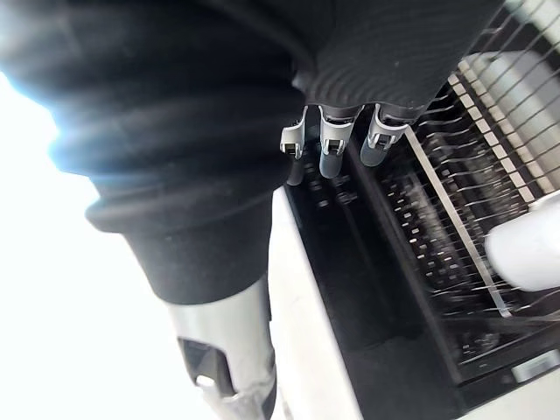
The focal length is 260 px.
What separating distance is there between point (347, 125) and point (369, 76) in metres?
0.085

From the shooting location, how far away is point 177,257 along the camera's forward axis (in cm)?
5.9

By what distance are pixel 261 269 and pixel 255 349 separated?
0.025m

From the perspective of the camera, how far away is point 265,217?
6.6 centimetres

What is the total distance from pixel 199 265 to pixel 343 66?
0.198 feet

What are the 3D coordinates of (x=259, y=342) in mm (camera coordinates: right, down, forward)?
(-4, 35, 76)

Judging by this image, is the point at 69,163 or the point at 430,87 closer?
the point at 69,163

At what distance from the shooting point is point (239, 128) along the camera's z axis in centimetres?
5.2

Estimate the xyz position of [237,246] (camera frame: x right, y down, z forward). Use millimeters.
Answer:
(-8, 6, 62)

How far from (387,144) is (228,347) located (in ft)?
0.483

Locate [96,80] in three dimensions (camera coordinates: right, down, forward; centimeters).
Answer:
(-2.8, -2.2, 4.2)

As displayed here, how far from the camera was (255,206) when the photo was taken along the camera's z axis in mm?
60

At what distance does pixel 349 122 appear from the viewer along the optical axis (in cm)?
14.9

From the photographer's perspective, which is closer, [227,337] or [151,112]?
[151,112]

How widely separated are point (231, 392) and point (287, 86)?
80 mm

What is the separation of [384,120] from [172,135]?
12.4 centimetres

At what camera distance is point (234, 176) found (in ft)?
0.180

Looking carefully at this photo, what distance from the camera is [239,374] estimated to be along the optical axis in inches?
2.92

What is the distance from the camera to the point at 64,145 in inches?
1.94

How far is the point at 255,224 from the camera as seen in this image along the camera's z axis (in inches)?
2.47
